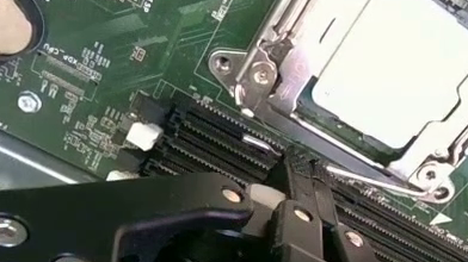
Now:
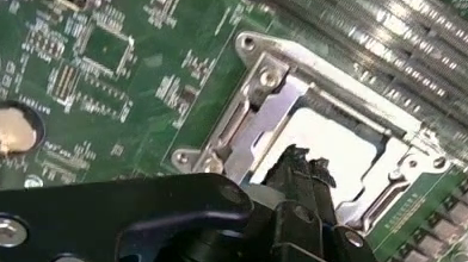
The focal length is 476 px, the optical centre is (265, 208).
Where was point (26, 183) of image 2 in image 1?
[21, 107]
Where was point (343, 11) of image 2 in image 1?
out of view
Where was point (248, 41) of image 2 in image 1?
out of view
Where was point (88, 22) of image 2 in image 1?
out of view
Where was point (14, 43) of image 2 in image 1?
out of view
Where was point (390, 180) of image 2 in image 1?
out of view
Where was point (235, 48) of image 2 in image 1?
out of view
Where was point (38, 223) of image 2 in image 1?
on the gripper
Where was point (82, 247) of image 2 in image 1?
on the gripper
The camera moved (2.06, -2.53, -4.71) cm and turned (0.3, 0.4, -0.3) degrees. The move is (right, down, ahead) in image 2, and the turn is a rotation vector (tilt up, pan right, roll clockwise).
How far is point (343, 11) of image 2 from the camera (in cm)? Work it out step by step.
Same point in image 1: out of view, so can't triangulate
Depth ≈ 16.7 cm
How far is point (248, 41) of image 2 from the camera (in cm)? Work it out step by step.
Same point in image 1: out of view, so can't triangulate
Depth ≈ 17.6 cm
